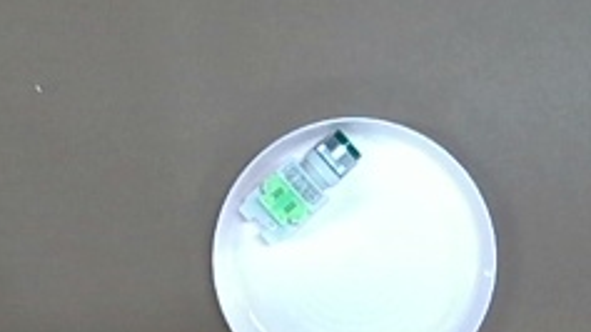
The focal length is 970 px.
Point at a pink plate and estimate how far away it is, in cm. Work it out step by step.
Pixel: (397, 325)
Endpoints: (213, 259), (497, 259)
Size in the image = 497 - 213 = 284 px
True size ≈ 18.6 cm
Depth = focal length × true size / size in the image = 970 × 18.6 / 284 = 63.5 cm
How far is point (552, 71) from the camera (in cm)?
63.2
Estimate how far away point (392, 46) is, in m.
0.63
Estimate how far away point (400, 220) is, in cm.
63.7
